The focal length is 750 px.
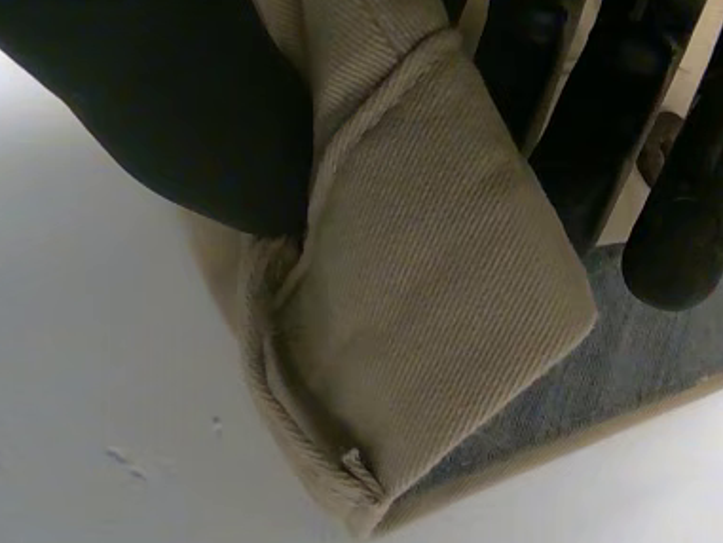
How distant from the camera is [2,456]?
143mm

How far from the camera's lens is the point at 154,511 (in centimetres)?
14.6

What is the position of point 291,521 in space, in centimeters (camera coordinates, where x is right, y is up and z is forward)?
(-1.4, -5.0, 15.0)

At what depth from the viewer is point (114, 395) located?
5.87 inches

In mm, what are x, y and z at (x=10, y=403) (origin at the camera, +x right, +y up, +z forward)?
(-65, -25, 145)

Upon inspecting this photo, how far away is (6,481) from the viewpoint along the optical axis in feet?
0.467

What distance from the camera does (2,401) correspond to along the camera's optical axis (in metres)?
0.145

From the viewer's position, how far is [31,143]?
157 millimetres

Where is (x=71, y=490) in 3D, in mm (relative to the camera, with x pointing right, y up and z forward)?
(-53, -41, 144)

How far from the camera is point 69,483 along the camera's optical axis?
0.473ft

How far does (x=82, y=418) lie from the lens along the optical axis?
0.147 meters

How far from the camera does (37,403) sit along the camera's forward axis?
0.146 meters
